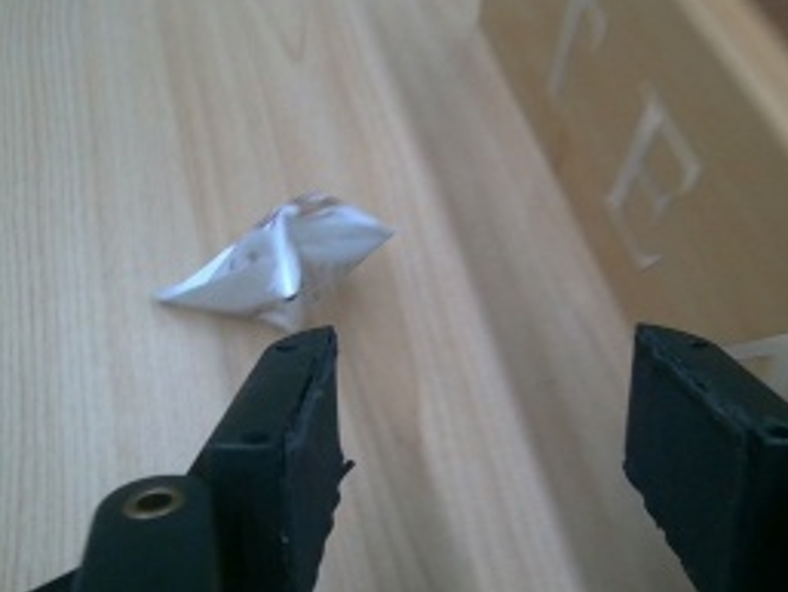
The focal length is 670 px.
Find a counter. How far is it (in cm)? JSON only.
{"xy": [90, 145], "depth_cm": 20.0}
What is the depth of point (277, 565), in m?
0.071
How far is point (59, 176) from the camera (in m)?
0.194
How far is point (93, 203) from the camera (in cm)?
18.9
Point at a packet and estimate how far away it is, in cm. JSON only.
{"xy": [277, 259], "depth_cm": 14.0}
